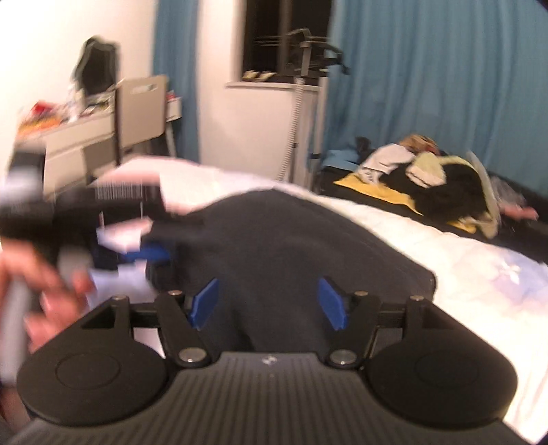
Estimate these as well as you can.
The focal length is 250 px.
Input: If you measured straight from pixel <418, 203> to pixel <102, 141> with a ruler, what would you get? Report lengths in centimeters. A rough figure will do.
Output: 158
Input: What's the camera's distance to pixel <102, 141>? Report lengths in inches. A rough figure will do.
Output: 45
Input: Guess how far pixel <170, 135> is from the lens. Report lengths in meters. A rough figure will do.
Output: 1.69
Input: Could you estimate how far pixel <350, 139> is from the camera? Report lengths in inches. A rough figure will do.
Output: 54
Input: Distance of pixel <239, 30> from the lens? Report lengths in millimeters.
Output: 1374
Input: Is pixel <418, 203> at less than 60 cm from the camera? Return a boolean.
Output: false
